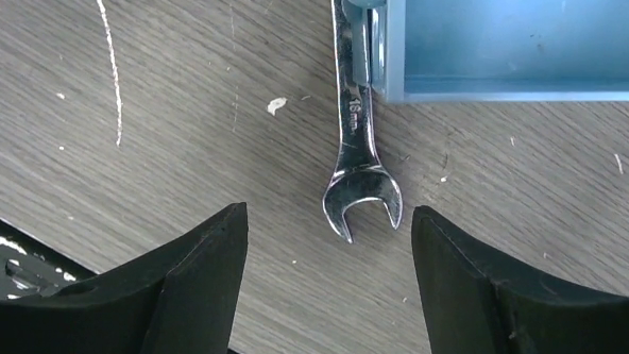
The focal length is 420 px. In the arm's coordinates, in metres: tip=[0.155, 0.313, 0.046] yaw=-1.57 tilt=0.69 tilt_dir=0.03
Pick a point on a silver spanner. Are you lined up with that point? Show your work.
Silver spanner: at (359, 180)
Where the gripper would land if lowered vertically: (331, 189)
Error right in the image ≈ 0.012 m
Error up in the image ≈ 0.005 m
Image right, in the arm's axes = (cos(yaw), sin(yaw)) = (cos(-1.57), sin(-1.57)) = (0.001, -1.000)
Image up, in the arm's axes = (-sin(yaw), cos(yaw)) = (1.000, 0.001)
Move = error right * image right + error up * image up = 0.012 * (0.001, -1.000) + 0.005 * (1.000, 0.001) = (0.005, -0.012) m
Goal = tip + move = (0.155, 0.313) + (0.005, -0.012) = (0.160, 0.301) m
Distance to move = sqrt(0.005^2 + (-0.012)^2) = 0.013 m
Lined up (within 0.02 m)? 0.013 < 0.02, so yes
